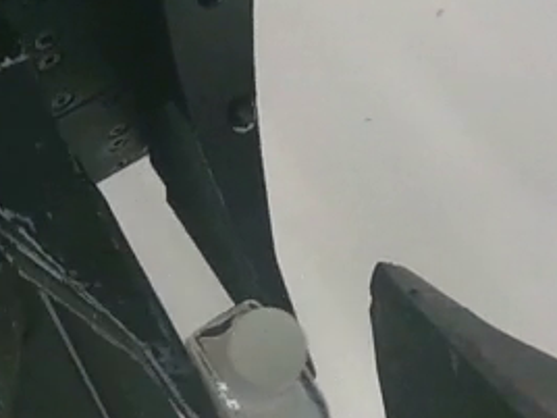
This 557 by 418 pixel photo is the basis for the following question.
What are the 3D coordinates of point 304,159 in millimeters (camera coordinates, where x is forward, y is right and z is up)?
(501, 15, 31)

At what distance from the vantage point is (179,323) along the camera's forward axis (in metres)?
0.47

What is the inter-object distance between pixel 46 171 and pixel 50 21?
0.03 m

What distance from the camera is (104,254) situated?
17.5 centimetres

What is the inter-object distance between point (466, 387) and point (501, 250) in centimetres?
38.3

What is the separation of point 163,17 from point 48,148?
0.111 ft

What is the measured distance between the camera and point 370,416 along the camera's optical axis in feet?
1.44

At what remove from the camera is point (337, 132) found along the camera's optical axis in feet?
1.66

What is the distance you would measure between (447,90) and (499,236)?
0.10m

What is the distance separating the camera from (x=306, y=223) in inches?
19.08

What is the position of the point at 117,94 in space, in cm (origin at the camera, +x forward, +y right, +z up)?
(18.9, -3.8, 2.7)

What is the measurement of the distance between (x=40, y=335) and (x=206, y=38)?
0.35 m

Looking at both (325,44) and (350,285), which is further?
(325,44)

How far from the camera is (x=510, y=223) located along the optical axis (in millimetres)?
472

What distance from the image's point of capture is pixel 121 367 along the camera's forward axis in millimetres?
463

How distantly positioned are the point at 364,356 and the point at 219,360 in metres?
0.28

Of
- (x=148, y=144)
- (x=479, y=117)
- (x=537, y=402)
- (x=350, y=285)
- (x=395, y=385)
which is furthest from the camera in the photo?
(x=479, y=117)

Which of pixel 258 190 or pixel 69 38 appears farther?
pixel 258 190

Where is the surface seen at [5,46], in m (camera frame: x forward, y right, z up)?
(0.138, -0.048, 0.028)

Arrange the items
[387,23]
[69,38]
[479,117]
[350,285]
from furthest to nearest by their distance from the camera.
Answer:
1. [387,23]
2. [479,117]
3. [350,285]
4. [69,38]

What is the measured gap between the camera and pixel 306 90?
519mm

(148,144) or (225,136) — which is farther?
(148,144)

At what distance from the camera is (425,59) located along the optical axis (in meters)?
0.52
